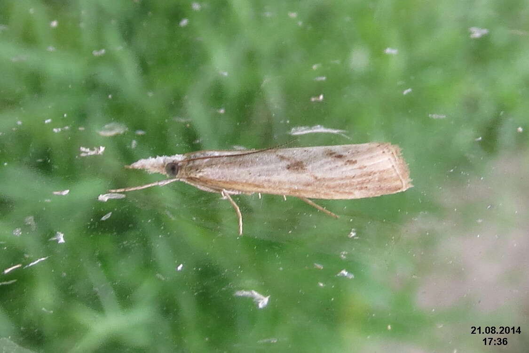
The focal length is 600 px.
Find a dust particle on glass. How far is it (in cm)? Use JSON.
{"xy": [316, 131], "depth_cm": 2.9}
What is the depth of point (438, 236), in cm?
2.9
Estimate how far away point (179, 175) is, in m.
0.027
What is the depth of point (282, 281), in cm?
2.8
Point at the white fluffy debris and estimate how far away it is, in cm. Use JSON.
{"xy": [254, 296], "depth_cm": 2.8}
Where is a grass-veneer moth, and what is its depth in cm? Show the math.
Position in the image: (287, 172)
Opposite edges: (111, 191), (407, 172)
Size in pixels = √((407 - 111)² + (191 - 172)²) = 297 px
True size ≈ 1.3 cm
Depth = focal length × true size / size in pixels = 600 × 1.3 / 297 = 2.6 cm
